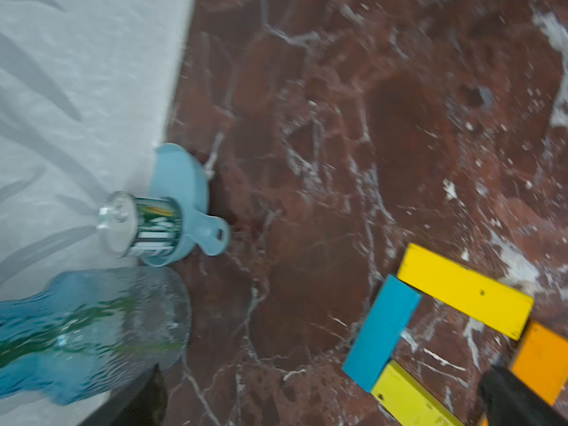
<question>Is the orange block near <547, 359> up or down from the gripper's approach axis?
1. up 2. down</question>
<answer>2</answer>
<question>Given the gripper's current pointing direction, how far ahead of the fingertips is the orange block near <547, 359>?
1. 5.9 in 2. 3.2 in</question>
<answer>2</answer>
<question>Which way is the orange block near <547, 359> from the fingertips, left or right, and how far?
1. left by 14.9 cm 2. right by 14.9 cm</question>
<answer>2</answer>
